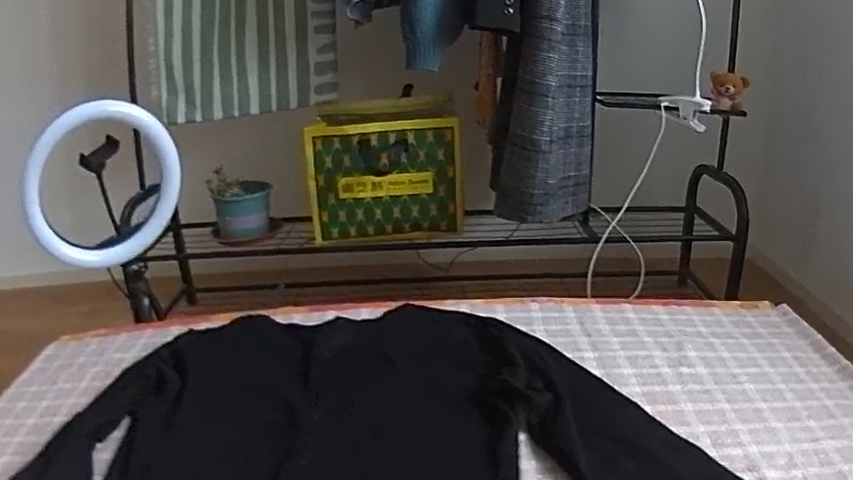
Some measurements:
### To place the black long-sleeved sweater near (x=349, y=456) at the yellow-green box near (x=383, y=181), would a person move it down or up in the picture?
up

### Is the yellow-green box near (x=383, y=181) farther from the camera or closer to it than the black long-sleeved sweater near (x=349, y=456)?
farther

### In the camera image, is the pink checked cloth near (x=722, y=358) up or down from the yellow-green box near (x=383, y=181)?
down

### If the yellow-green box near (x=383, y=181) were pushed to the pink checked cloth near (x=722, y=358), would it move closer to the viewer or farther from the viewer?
closer

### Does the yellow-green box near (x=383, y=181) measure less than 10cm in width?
no

